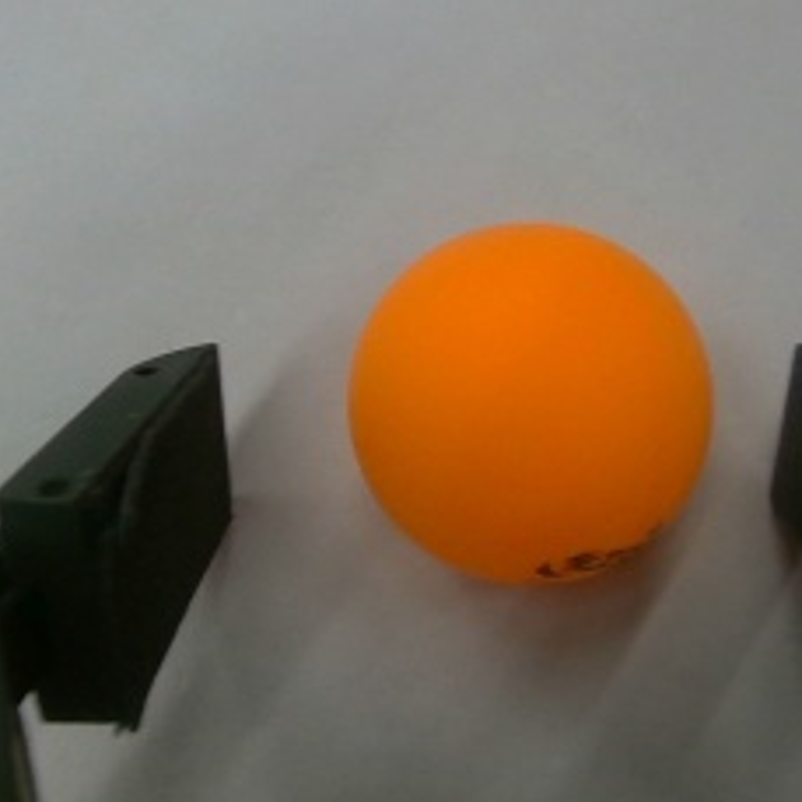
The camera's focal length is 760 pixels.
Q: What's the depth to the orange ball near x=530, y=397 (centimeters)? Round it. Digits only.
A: 7
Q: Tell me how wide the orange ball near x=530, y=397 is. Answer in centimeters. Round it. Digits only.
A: 4
